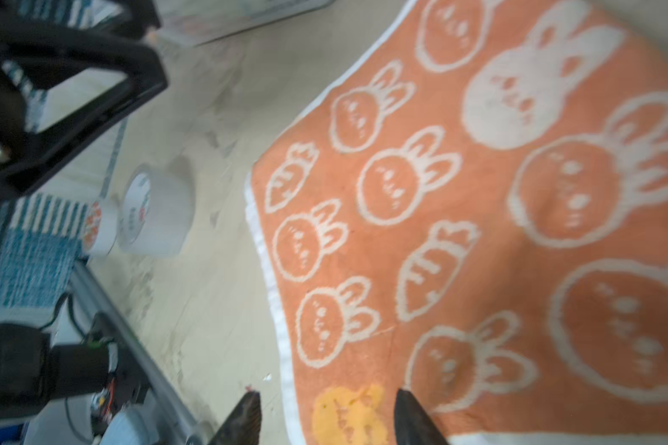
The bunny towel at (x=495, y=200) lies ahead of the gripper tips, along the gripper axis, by 8 cm.
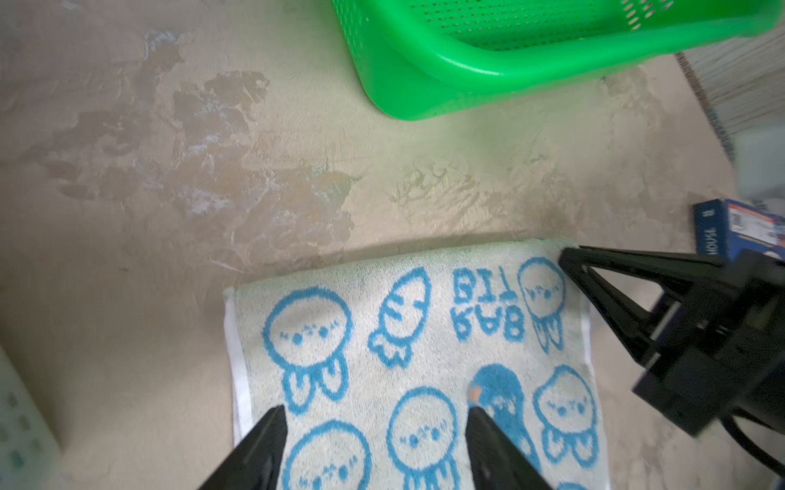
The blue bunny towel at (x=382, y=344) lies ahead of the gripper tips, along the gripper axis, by 7 cm.
